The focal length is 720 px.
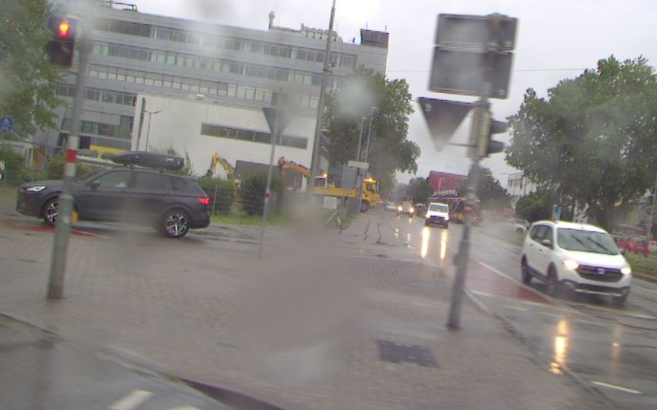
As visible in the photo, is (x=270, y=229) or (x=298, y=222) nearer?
(x=270, y=229)

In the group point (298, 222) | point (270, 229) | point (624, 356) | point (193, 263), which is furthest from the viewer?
point (298, 222)

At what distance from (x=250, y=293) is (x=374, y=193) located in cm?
6024

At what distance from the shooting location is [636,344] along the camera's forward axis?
10367 millimetres

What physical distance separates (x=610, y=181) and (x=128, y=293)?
72048 mm

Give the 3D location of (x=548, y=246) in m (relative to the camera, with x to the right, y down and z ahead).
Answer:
(5.17, 0.93, 16.56)

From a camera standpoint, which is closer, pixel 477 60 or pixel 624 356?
pixel 624 356

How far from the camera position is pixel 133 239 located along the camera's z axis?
1770 cm

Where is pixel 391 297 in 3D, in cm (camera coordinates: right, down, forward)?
(110, 155, 1244)

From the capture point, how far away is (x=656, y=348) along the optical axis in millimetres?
10168

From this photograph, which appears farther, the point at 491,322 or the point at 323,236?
the point at 323,236

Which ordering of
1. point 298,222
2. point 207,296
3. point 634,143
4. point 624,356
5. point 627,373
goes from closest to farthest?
1. point 627,373
2. point 624,356
3. point 207,296
4. point 298,222
5. point 634,143

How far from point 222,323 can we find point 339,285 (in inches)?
198

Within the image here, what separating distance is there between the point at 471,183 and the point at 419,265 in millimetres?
10006

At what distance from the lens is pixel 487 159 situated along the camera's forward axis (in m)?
9.98

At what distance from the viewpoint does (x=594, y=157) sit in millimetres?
74132

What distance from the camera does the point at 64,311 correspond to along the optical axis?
8.09m

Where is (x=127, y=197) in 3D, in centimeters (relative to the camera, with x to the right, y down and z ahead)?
(-495, -18, 1863)

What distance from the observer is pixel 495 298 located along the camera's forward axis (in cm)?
1401

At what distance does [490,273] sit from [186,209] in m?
8.57

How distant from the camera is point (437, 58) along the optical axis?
10545mm

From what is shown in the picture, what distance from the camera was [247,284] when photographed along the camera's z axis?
11.8m

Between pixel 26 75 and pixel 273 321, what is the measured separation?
3053cm
